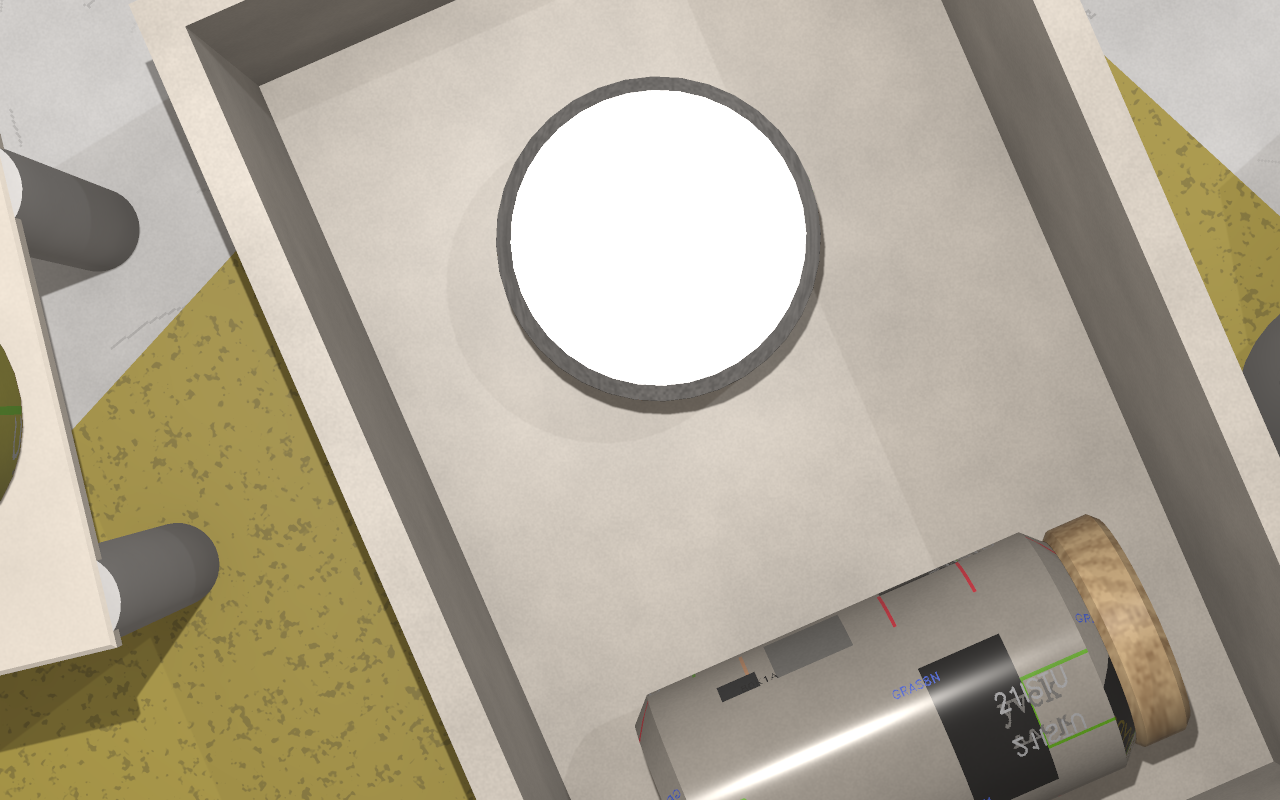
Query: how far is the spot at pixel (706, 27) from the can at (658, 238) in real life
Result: It's about 7.1 cm.
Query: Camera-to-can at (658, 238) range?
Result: It's roughly 68.5 cm from the lens.
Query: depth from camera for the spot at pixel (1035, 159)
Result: 68.5 cm or so.
